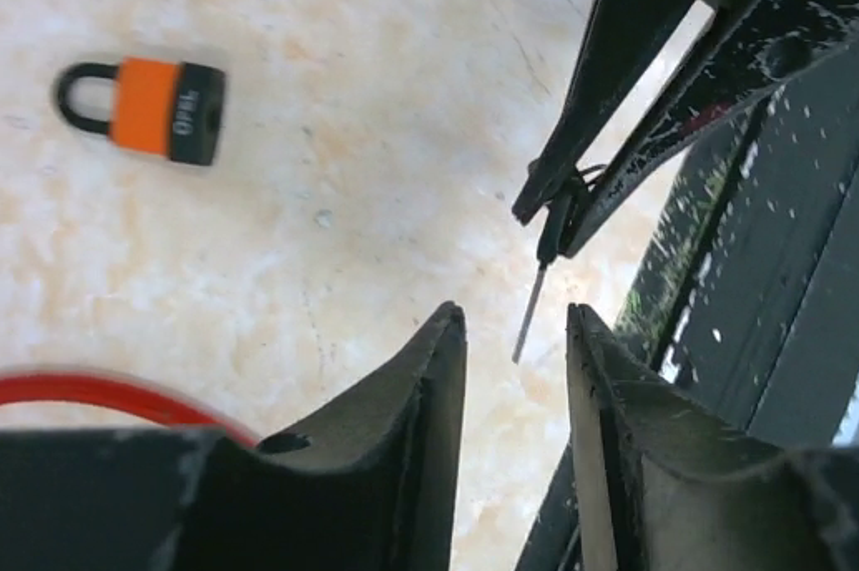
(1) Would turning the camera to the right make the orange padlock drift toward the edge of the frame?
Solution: yes
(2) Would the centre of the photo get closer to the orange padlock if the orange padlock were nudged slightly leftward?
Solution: no
